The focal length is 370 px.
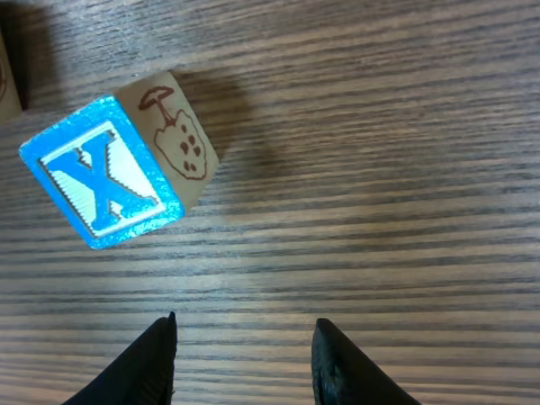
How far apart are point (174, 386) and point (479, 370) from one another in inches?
4.69

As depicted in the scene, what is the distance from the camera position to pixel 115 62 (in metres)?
0.094

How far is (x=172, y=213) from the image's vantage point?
78mm

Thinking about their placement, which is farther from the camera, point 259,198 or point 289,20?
point 259,198

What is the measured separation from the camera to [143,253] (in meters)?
0.124

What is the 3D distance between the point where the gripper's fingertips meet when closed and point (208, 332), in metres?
0.049

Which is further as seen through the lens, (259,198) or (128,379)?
(259,198)

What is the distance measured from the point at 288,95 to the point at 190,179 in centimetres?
3.3

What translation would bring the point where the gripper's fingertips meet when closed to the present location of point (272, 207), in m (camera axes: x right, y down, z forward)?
(0.008, -0.033, 0.014)

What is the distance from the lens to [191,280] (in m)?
0.127

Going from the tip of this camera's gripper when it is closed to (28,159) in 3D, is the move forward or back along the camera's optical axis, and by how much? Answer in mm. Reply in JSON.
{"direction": "back", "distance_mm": 18}

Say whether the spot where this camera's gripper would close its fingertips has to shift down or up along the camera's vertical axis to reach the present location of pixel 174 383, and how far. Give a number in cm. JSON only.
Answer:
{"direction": "down", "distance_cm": 4.4}

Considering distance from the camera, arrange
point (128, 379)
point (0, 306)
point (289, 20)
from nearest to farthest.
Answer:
1. point (128, 379)
2. point (289, 20)
3. point (0, 306)

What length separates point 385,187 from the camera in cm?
10.1

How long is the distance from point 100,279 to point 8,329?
0.066m

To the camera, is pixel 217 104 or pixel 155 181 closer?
pixel 155 181

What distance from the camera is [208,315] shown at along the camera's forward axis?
0.439 feet

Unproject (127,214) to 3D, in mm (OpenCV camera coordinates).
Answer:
(-32, 3, 80)

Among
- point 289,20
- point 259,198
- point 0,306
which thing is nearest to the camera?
point 289,20

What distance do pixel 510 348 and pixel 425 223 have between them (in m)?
0.055

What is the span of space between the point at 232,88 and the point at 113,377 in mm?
70

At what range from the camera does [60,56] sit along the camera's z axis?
3.75 inches

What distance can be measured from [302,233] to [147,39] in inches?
2.69

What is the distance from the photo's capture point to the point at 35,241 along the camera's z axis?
0.128 m

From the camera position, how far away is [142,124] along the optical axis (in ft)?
0.239

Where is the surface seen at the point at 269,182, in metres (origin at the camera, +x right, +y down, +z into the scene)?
(0.000, -0.006, 0.105)

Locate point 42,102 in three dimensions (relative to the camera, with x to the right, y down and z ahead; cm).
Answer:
(-6.7, -2.9, 10.2)
